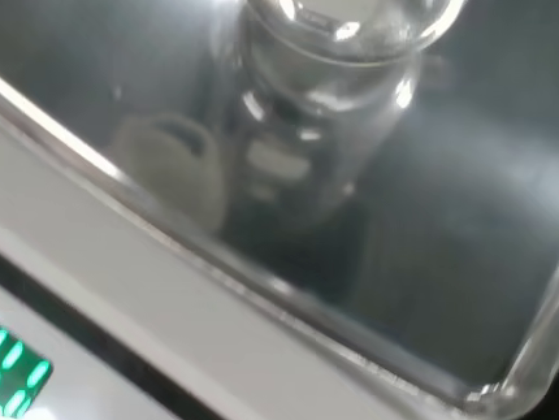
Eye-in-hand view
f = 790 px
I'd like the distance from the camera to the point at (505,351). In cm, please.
15.8 cm, roughly.
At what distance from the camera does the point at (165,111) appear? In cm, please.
Around 17.0 cm.
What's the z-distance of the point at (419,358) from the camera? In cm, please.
About 15.5 cm.
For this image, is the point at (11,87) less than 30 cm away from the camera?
yes
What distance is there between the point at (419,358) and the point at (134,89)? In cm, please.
That's roughly 8.2 cm.
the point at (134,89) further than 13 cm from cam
yes
